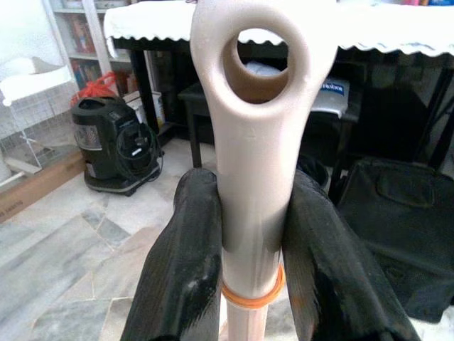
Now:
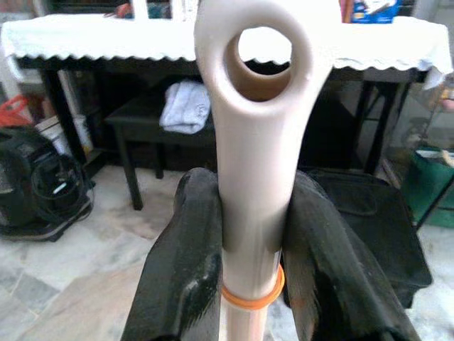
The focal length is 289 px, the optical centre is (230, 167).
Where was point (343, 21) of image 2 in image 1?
[419, 4]
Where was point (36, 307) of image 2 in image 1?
[113, 244]
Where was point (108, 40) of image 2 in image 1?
[187, 23]
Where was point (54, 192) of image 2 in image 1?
[132, 154]
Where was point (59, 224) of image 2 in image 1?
[133, 182]
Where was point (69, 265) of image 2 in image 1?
[139, 216]
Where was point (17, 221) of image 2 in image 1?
[102, 175]
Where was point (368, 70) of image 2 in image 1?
[441, 57]
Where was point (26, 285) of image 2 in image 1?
[106, 226]
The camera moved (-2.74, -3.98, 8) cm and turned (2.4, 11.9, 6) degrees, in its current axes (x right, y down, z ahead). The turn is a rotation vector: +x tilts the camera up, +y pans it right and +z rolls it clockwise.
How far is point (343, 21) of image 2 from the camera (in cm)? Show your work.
Match in image 1: (419, 4)
Lens distortion: small
With the camera's turn undone = (419, 4) rotated by (-2.4, -11.9, -6) degrees = (325, 21)
Shift in x = 325 - 343 = -18 px
Pixels from centre = 325 - 230 = 95 px
Depth = (focal length * move right - pixels from centre * move ahead) / shift = (289 * (-2.74) - 95 * 8) / (-18) = (-791.86 - 760) / (-18) = -1551.86 / (-18) = 86.2 cm
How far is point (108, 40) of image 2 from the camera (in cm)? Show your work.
Match in image 1: (187, 23)
Lens distortion: small
With the camera's turn undone = (187, 23) rotated by (-2.4, -11.9, -6) degrees = (109, 38)
Shift in y = 38 - 40 = -2 px, too small to triangulate
Depth: about 91.9 cm
